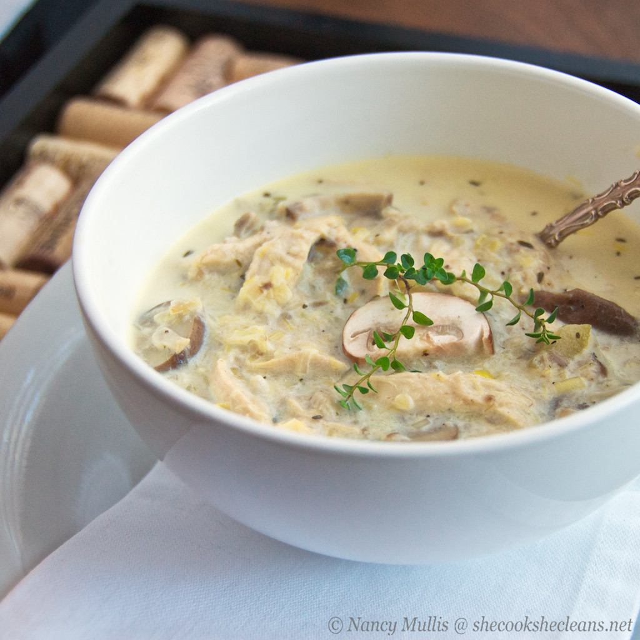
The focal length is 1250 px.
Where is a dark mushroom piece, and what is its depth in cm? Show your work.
Pixel: (175, 335)
Edge pixels: (150, 365), (200, 307)
Size in the image = sqrt((200 - 150)^2 + (365 - 307)^2) = 77 px
Actual size: about 1.9 cm
Distance = focal length * actual size / size in the image = 1250 * 1.9 / 77 = 30.8 cm
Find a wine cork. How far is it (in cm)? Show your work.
Pixel: (104, 122)
Edge pixels: (59, 119), (157, 122)
Size in the image = sqrt((157 - 59)^2 + (122 - 119)^2) = 98 px
Actual size: about 3.9 cm
Distance = focal length * actual size / size in the image = 1250 * 3.9 / 98 = 49.7 cm
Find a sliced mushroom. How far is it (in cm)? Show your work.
Pixel: (425, 339)
Edge pixels: (342, 330), (489, 326)
Size in the image = sqrt((489 - 342)^2 + (330 - 326)^2) = 147 px
Actual size: about 3.6 cm
Distance = focal length * actual size / size in the image = 1250 * 3.6 / 147 = 30.6 cm
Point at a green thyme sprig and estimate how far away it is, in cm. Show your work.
Pixel: (407, 304)
Edge pixels: (336, 292), (557, 308)
Size in the image = sqrt((557 - 336)^2 + (308 - 292)^2) = 222 px
Actual size: about 5.4 cm
Distance = focal length * actual size / size in the image = 1250 * 5.4 / 222 = 30.4 cm
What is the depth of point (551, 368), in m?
0.295
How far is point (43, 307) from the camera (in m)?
0.334
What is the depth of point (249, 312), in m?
0.317
